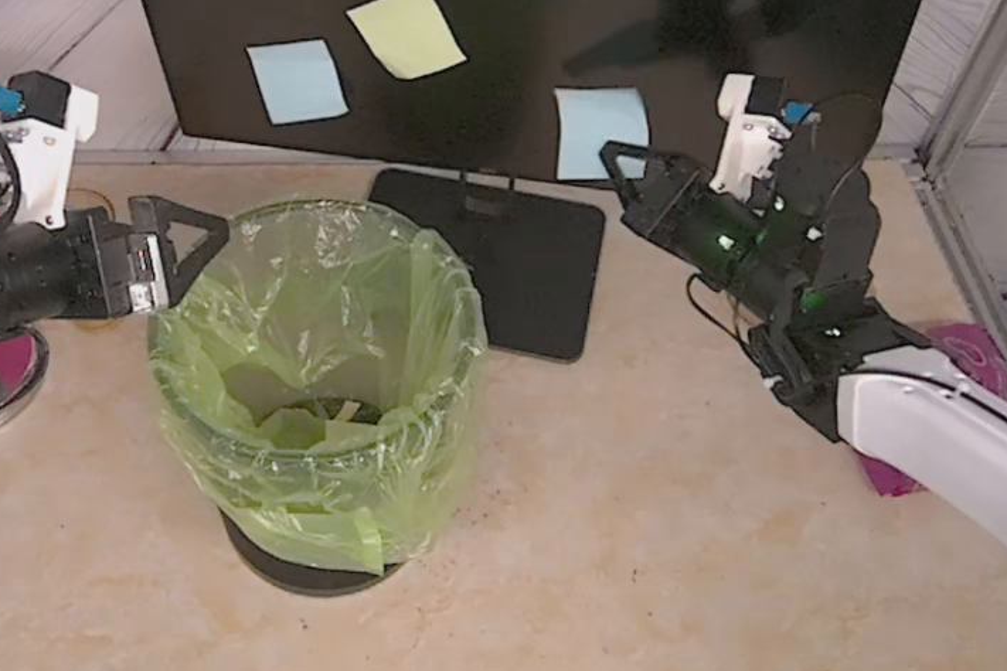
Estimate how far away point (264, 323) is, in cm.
84.6
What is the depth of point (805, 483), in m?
0.966
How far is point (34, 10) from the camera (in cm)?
112.0
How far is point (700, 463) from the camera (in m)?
0.985
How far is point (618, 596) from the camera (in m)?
0.901
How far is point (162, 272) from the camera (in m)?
0.612
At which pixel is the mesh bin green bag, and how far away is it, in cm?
(316, 358), 89.2 cm
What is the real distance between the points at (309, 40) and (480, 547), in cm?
46.2
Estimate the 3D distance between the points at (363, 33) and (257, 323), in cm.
25.6
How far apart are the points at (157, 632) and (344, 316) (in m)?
0.304
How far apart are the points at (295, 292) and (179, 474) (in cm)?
18.9
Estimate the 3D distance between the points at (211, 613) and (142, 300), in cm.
38.8
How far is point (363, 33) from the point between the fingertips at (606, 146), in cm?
22.0
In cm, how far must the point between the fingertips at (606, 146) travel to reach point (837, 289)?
22.4
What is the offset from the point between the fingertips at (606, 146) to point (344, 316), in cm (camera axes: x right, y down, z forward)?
-20.7, 13.6, 3.3
